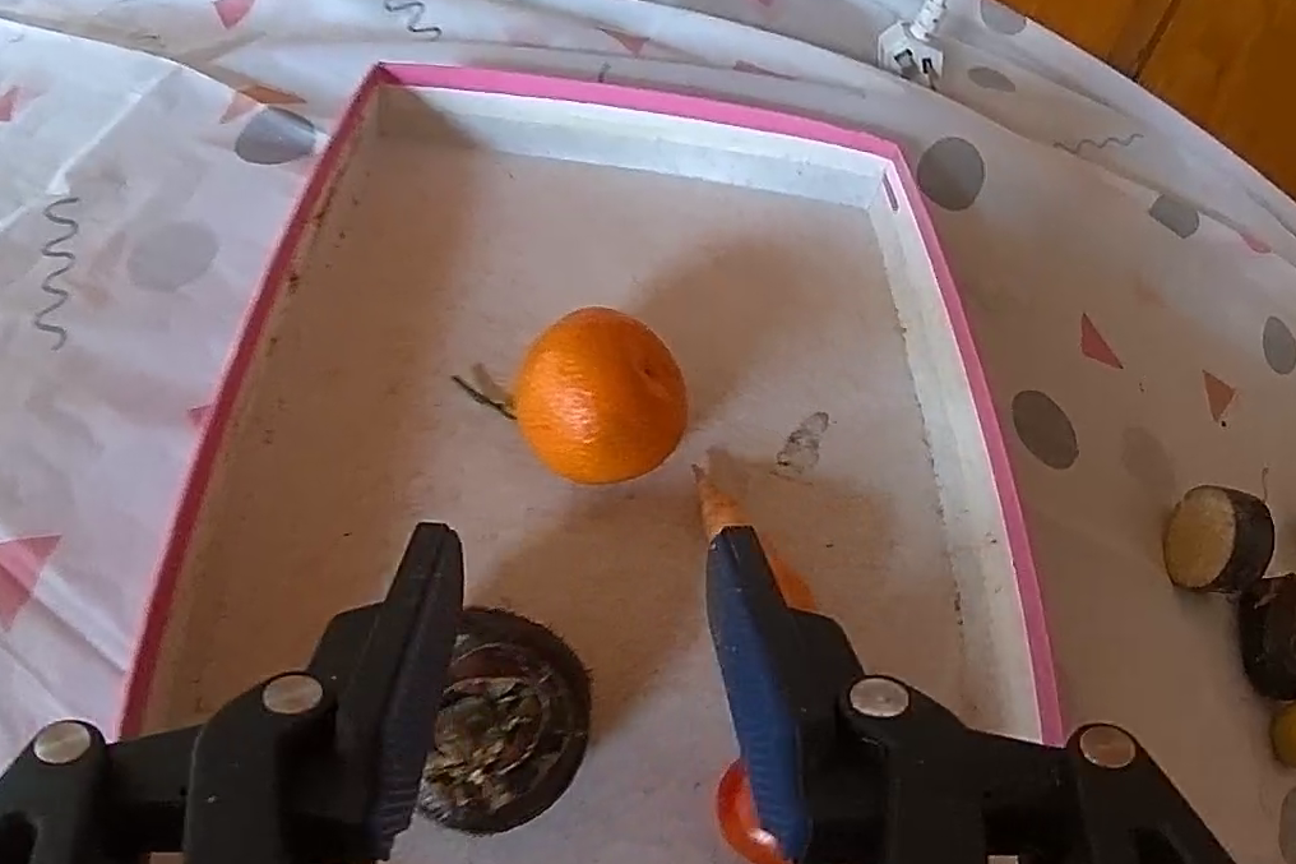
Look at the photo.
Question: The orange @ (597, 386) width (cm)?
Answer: 3.8 cm.

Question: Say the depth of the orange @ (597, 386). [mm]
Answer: 168 mm.

